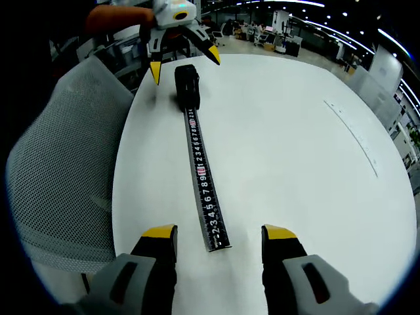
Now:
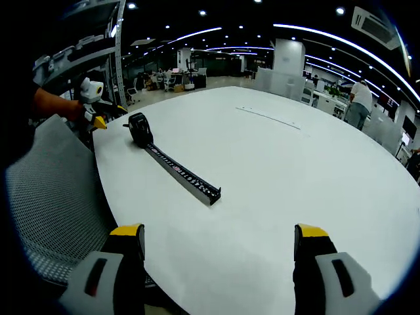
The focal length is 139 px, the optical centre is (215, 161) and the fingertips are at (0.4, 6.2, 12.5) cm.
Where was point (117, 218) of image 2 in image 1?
[114, 199]
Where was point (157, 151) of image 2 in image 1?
[195, 124]
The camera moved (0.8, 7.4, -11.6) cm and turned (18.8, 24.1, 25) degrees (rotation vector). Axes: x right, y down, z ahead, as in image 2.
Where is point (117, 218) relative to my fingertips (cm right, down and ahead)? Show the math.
Match in image 1: (114, 199)
Lens distortion: too large to triangulate
Depth by eye ≈ 18.0 cm
Right of the camera ≈ -16.7 cm
Down from the camera ≈ 9.8 cm
Offset = (right, down, depth) − fingertips = (-16.7, 9.8, 18.0) − (0.4, 6.2, 12.5) = (-17.1, 3.6, 5.5) cm
Between the fingers? no
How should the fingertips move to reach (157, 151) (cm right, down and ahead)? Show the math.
Match in image 1: (195, 124)
Lens distortion: small
Corrected for the turn = (195, 124) rotated by (-18.8, -24.1, -25) degrees = (123, 195)
Disparity in y = 195 − 151 = 44 px
Pixels from centre = 195 − 161 = 34 px
Depth = (focal length × move down − pixels from centre × move ahead) ÷ disparity = (139 × 7.4 − 34 × (-11.6)) ÷ 44 = (1028.6 − (-394.4)) ÷ 44 = 1423 ÷ 44 = 32.3 cm
Right of the camera ≈ -14.3 cm
Down from the camera ≈ -2.5 cm
Offset = (right, down, depth) − fingertips = (-14.3, -2.5, 32.3) − (0.4, 6.2, 12.5) = (-14.7, -8.7, 19.8) cm
Between the fingers? no
